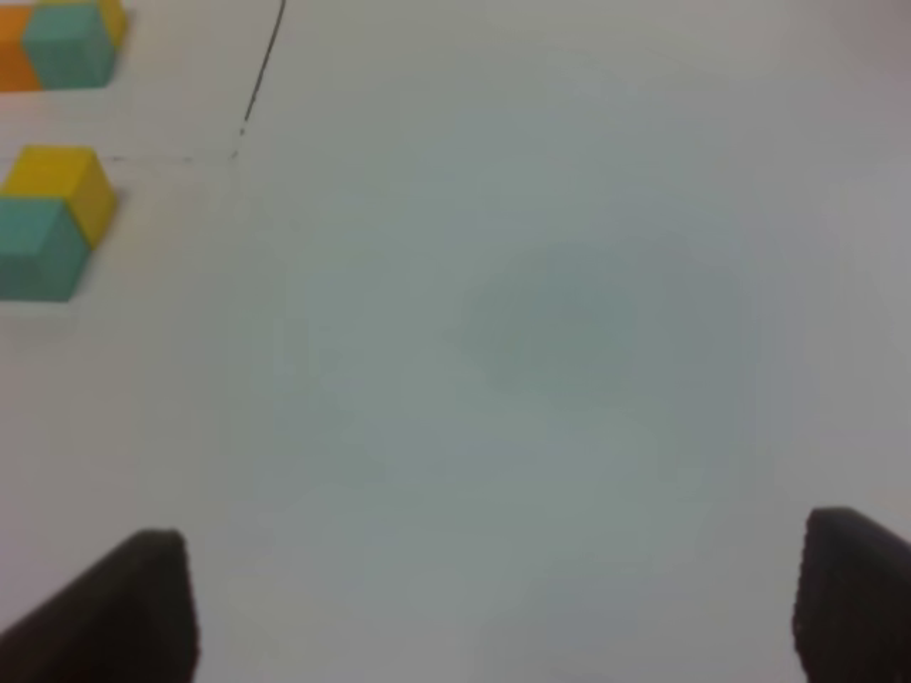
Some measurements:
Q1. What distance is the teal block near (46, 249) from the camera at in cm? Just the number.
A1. 42

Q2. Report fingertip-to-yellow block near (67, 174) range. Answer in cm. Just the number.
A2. 40

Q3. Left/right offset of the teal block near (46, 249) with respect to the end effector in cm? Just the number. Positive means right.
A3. -19

